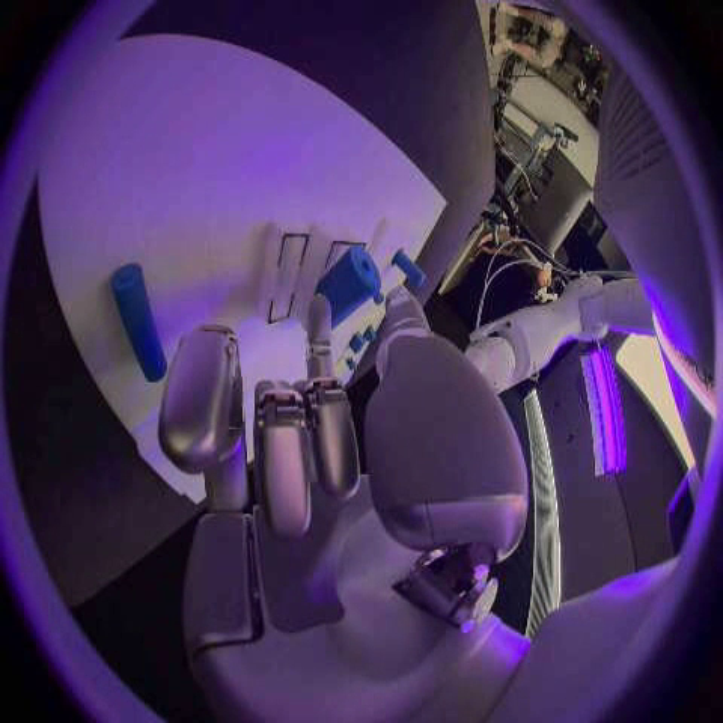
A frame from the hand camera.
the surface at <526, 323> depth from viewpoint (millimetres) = 312
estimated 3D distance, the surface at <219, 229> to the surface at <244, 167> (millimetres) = 27
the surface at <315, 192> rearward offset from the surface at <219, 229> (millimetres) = 28
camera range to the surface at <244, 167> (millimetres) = 68
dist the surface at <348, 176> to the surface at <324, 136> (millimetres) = 33
